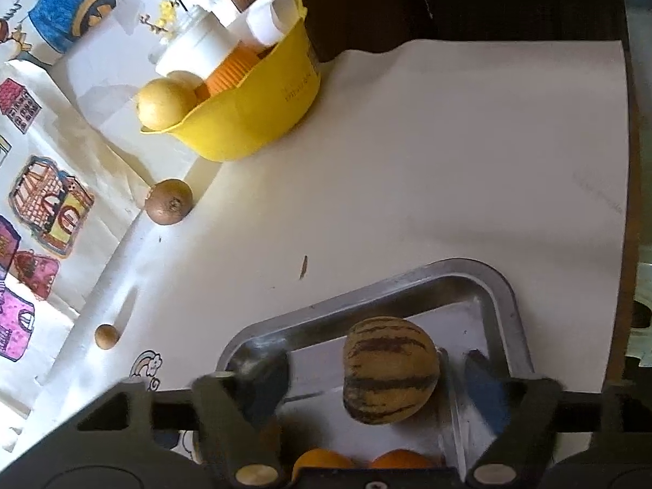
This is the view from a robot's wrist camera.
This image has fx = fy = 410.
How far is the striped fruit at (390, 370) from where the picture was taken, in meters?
0.174m
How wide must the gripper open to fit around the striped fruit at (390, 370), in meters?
0.045m
